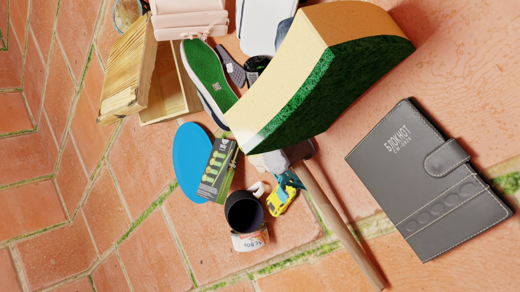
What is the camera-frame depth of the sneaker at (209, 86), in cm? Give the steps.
Edge pixels: (184, 39), (230, 130)
Physical size parallel to the image plane: about 23.2 cm
Apparent size = sqrt((230 - 184)^2 + (130 - 39)^2) = 102 px
Focal length: about 370 px
Distance from the camera = focal length * physical size / apparent size = 370 * 23.2 / 102 = 84.2 cm
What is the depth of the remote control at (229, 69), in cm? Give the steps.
Edge pixels: (216, 45), (244, 84)
Physical size parallel to the image plane: about 10.9 cm
Apparent size = sqrt((244 - 216)^2 + (84 - 45)^2) = 48 px
Distance from the camera = focal length * physical size / apparent size = 370 * 10.9 / 48 = 84.0 cm
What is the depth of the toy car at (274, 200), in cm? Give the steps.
Edge pixels: (291, 186), (270, 214)
Physical size parallel to the image plane: about 7.5 cm
Apparent size = sqrt((291 - 270)^2 + (214 - 186)^2) = 35 px
Distance from the camera = focal length * physical size / apparent size = 370 * 7.5 / 35 = 79.3 cm
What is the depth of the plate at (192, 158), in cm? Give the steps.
Edge pixels: (194, 122), (188, 198)
Physical size parallel to the image plane: about 20.8 cm
Apparent size = sqrt((194 - 188)^2 + (198 - 122)^2) = 76 px
Distance from the camera = focal length * physical size / apparent size = 370 * 20.8 / 76 = 101.3 cm
